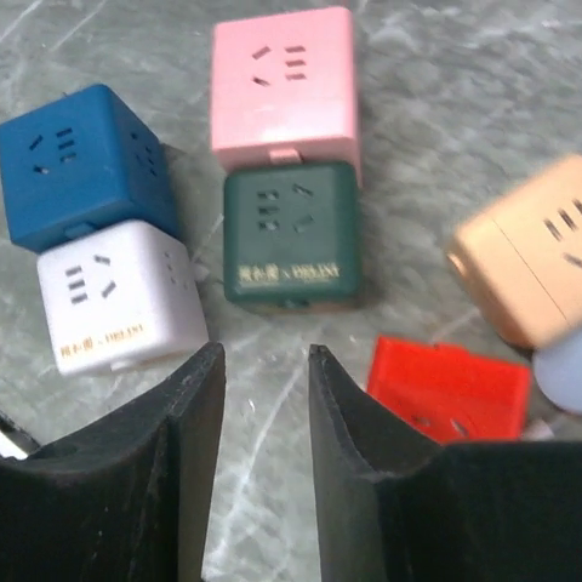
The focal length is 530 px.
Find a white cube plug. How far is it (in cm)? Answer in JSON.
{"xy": [123, 308], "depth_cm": 22.2}
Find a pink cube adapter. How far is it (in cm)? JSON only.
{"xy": [284, 78], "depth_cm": 21.2}
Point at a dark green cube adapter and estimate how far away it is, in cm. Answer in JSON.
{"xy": [291, 203], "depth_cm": 21.3}
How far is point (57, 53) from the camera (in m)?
0.302
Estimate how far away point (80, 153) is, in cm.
22.5
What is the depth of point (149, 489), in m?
0.067
